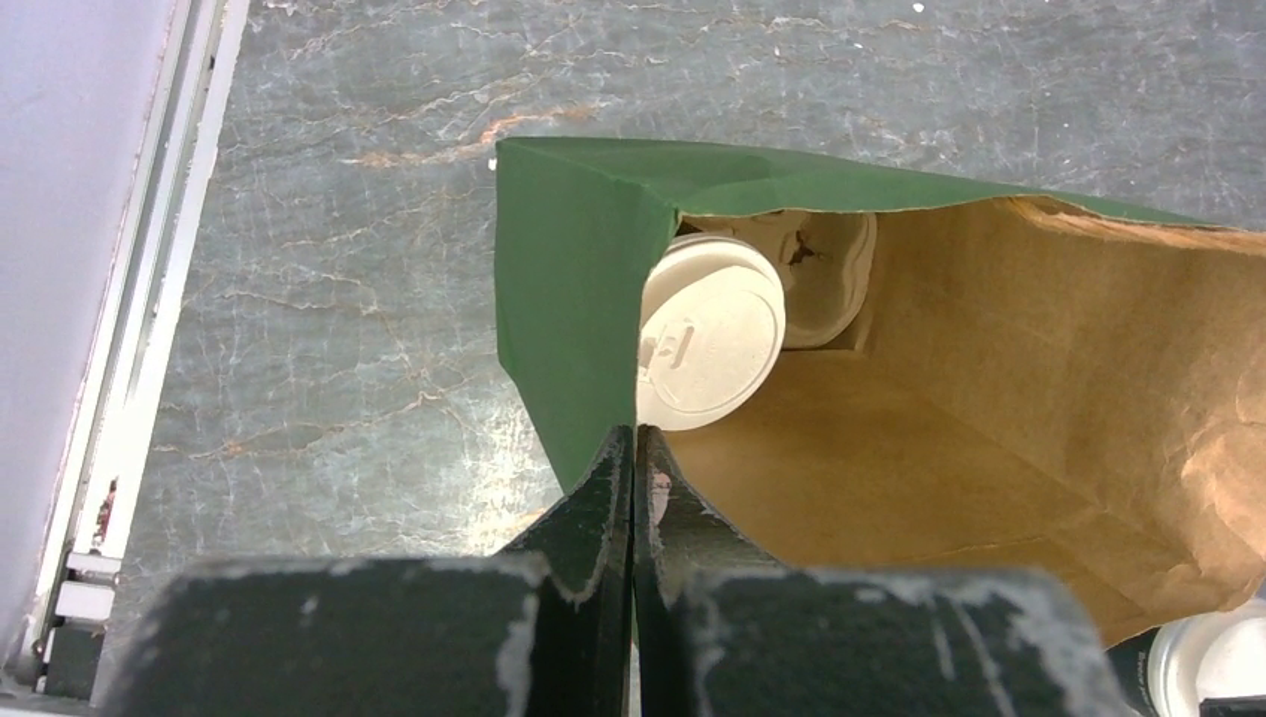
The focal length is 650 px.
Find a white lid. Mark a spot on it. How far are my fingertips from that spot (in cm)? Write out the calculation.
Where the fingertips would meet: pixel (634, 441), depth ≈ 14.9 cm
White lid: pixel (714, 314), depth ≈ 25.0 cm
Ahead = object depth - fingertip depth = 25.0 - 14.9 = 10.1 cm
Right of the fingertips ≈ 2.9 cm
Down from the fingertips ≈ -3.6 cm
Straight-line distance = √(ahead² + right² + down²) = √(10.1² + 2.9² + (-3.6)²) = 11.1 cm
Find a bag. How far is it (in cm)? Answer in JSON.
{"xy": [1021, 418], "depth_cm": 28.7}
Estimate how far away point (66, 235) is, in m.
0.416
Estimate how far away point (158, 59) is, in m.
0.447
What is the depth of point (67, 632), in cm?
40.8
